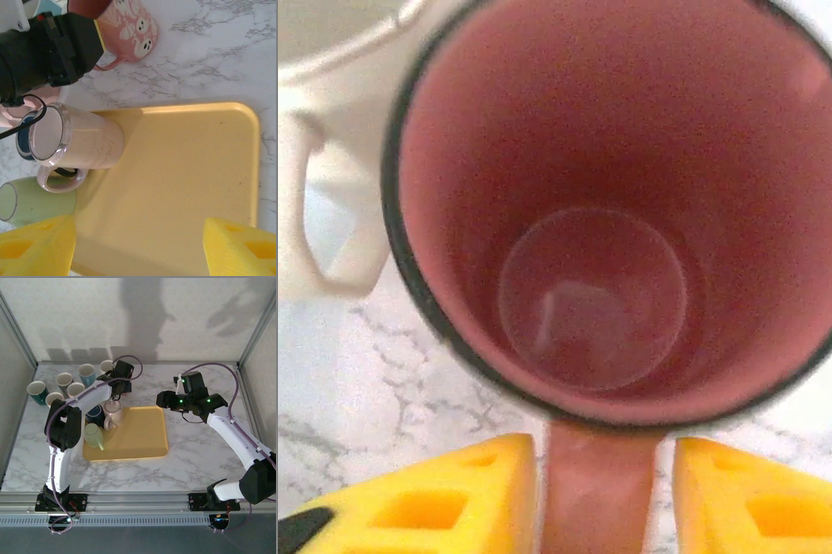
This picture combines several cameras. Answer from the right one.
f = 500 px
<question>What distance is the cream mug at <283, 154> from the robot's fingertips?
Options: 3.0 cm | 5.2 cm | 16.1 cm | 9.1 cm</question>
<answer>9.1 cm</answer>
